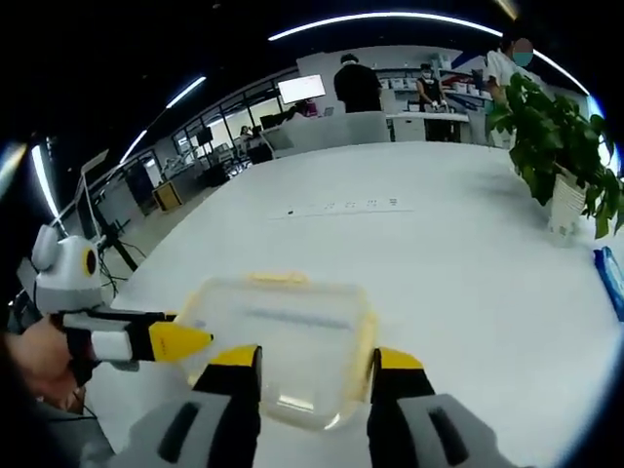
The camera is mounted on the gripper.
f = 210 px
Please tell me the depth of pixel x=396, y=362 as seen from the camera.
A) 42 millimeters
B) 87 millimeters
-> B
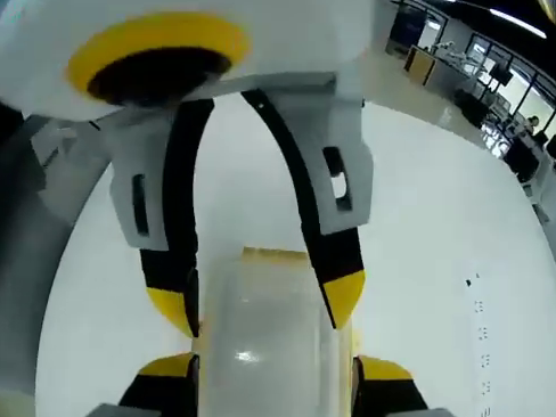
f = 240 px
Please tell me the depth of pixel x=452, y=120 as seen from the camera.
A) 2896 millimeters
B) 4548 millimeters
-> A
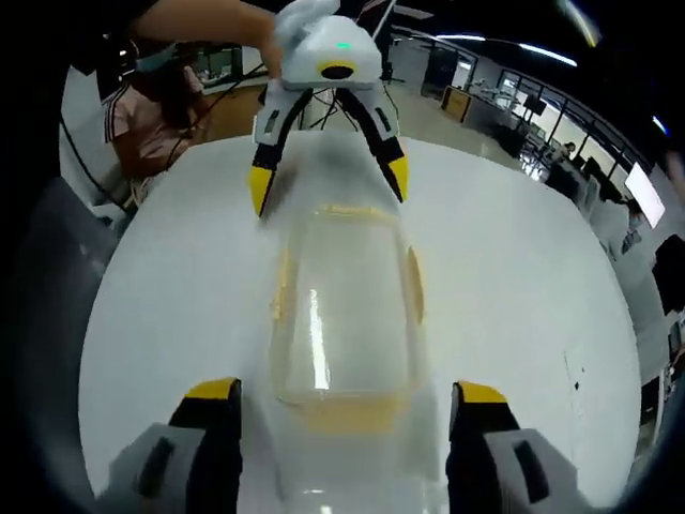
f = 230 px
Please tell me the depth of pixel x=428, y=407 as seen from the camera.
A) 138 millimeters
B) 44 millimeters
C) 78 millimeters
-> A
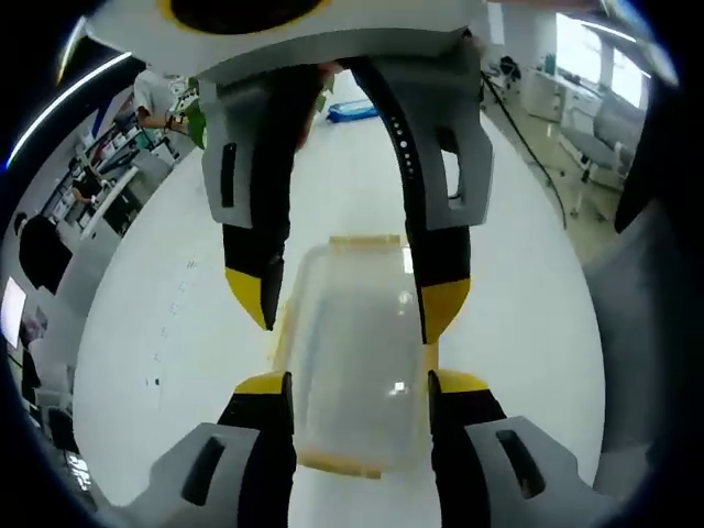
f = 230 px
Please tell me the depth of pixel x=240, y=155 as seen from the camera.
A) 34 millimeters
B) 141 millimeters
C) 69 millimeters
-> C
